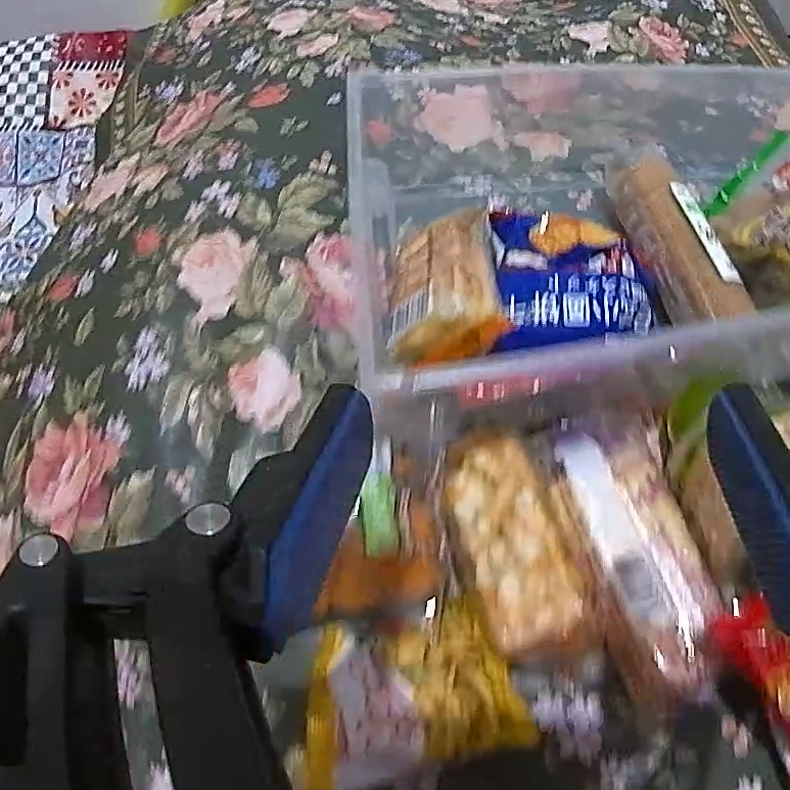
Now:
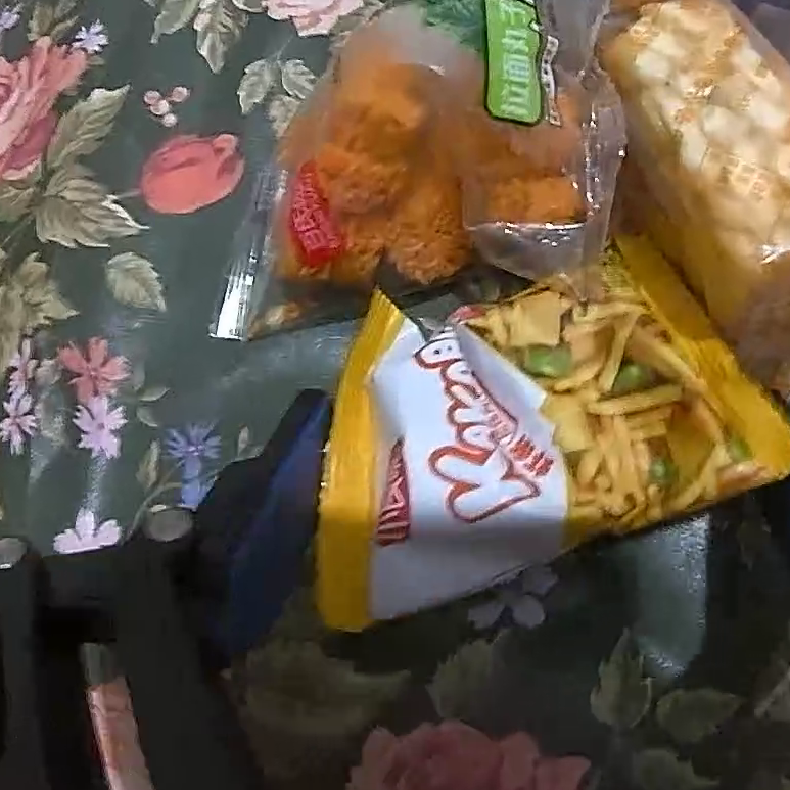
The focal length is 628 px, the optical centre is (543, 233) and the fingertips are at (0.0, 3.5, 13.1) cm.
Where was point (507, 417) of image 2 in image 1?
[395, 702]
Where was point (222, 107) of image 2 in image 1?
[219, 488]
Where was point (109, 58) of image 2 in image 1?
[135, 449]
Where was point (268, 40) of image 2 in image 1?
[240, 436]
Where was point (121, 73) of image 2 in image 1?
[146, 460]
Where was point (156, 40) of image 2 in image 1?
[164, 433]
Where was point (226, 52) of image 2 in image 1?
[213, 444]
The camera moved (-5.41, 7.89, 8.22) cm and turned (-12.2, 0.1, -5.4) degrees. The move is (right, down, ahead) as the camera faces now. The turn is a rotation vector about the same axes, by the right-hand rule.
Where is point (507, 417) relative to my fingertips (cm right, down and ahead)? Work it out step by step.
Same point in image 1: (395, 702)
Lens distortion: too large to triangulate
Depth by eye ≈ 10.3 cm
Right of the camera = (x − centre x) × depth ÷ focal length = (507 − 543) × 10.3 ÷ 628 = -0.6 cm
Down from the camera = (y − centre y) × depth ÷ focal length = (417 − 233) × 10.3 ÷ 628 = 3.0 cm
From the fingertips = (right, down, depth) − fingertips = (-0.6, 3.0, 10.3) − (0.0, 3.5, 13.1) = (-0.6, -0.5, -2.8) cm
Is that point where the fingertips would close? maybe
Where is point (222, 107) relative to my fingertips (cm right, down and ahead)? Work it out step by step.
Same point in image 1: (219, 488)
Lens distortion: too large to triangulate
Depth by eye ≈ 15.5 cm
Right of the camera ≈ -8.9 cm
Down from the camera ≈ -3.5 cm
From the fingertips = (right, down, depth) − fingertips = (-8.9, -3.5, 15.5) − (0.0, 3.5, 13.1) = (-8.9, -7.0, 2.4) cm
Is that point where the fingertips would close? no
